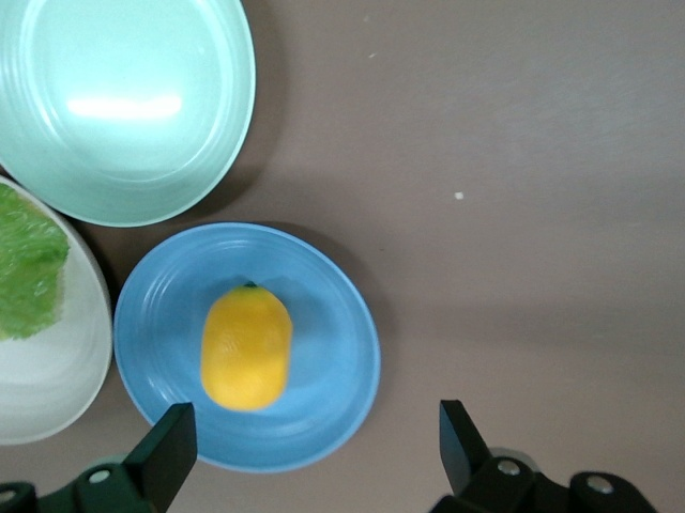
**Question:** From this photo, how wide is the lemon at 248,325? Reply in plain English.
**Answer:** For the lemon at 248,325, the width is 2.2 in.

